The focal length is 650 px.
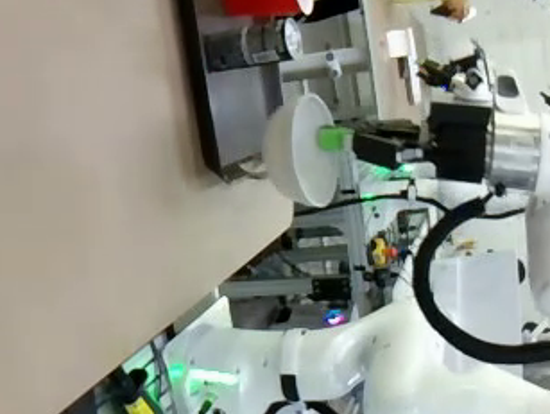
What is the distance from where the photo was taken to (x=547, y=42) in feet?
13.80

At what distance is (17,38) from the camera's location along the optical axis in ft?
1.85

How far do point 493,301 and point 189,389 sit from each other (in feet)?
4.96

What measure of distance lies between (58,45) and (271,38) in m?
0.40

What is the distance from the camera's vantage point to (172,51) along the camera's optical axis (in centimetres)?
90.8

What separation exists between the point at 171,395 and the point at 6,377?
49.8cm

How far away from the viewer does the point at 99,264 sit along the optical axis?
696 mm

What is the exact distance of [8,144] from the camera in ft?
1.78

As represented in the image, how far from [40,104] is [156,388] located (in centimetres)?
51.6

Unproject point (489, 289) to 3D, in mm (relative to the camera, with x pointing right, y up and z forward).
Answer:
(776, -288, 2240)

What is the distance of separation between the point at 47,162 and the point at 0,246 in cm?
11.7

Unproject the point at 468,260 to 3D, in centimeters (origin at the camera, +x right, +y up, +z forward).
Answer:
(70.6, -18.9, 229.3)

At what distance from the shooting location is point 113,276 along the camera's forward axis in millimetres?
717

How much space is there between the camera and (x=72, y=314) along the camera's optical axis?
2.072 feet

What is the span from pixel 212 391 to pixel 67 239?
49.9 centimetres

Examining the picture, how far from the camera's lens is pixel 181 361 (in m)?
1.01

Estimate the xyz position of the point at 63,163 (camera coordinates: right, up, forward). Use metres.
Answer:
(-0.215, 0.045, 0.640)

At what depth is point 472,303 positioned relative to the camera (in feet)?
7.37
